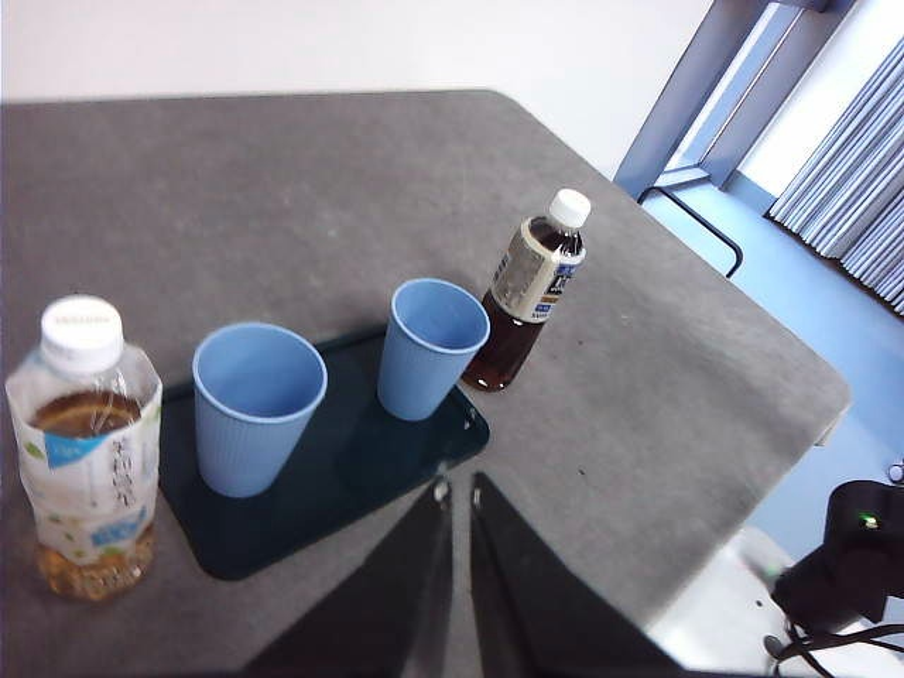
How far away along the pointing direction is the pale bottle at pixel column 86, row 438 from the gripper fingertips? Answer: Still 15.9 cm.
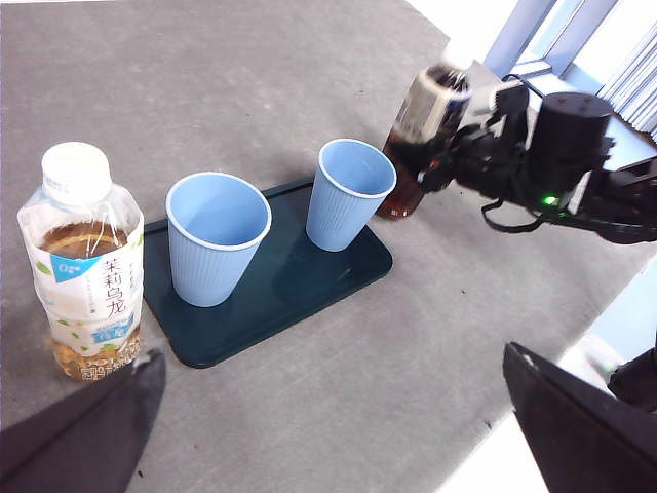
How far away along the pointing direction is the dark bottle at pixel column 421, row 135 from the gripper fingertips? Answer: Still 41.4 cm.
